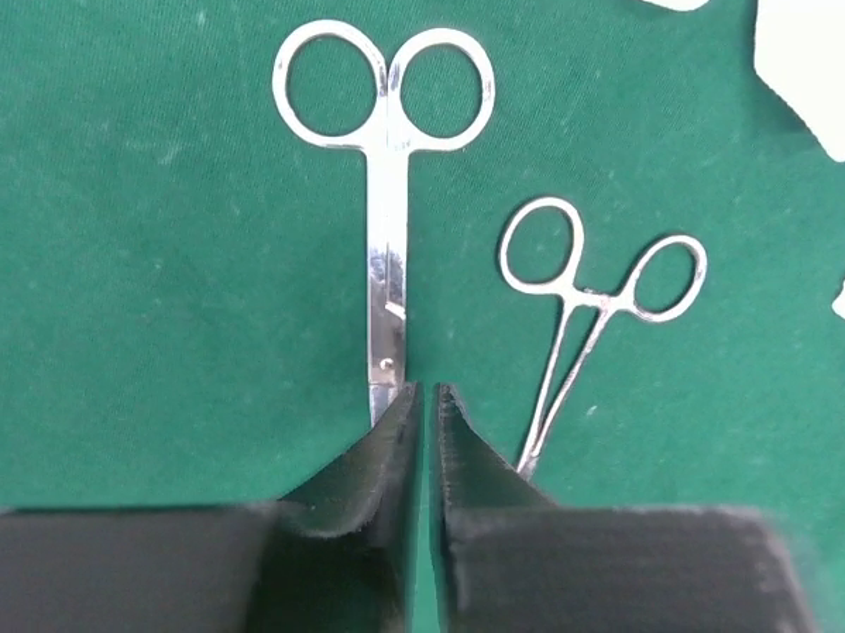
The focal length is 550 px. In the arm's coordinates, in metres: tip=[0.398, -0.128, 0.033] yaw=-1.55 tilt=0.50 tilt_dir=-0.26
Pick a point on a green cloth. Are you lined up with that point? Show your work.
Green cloth: pixel (184, 350)
Spot straight below the gripper: (424, 363)
Offset right in the picture ≈ -0.065 m
Offset up in the picture ≈ 0.010 m
Picture right, in the arm's axes = (cos(yaw), sin(yaw)) = (cos(-1.55), sin(-1.55)) = (0.021, -1.000)
Picture up, in the arm's axes = (-sin(yaw), cos(yaw)) = (1.000, 0.021)
Move = offset right × picture right + offset up × picture up = -0.065 × (0.021, -1.000) + 0.010 × (1.000, 0.021) = (0.009, 0.065) m
Goal = tip + move = (0.398, -0.128) + (0.009, 0.065) = (0.407, -0.063) m
Distance to move = √(0.009² + 0.065²) = 0.066 m
Lined up (within 0.02 m)? 0.066 ≥ 0.02, so no
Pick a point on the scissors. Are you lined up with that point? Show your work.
Scissors: pixel (387, 138)
Spot straight below the gripper: (424, 363)
Offset right in the picture ≈ -0.009 m
Offset up in the picture ≈ 0.064 m
Picture right, in the arm's axes = (cos(yaw), sin(yaw)) = (cos(-1.55), sin(-1.55)) = (0.021, -1.000)
Picture up, in the arm's axes = (-sin(yaw), cos(yaw)) = (1.000, 0.021)
Move = offset right × picture right + offset up × picture up = -0.009 × (0.021, -1.000) + 0.064 × (1.000, 0.021) = (0.064, 0.010) m
Goal = tip + move = (0.398, -0.128) + (0.064, 0.010) = (0.462, -0.118) m
Distance to move = √(0.064² + 0.010²) = 0.065 m
Lined up (within 0.02 m)? 0.065 ≥ 0.02, so no
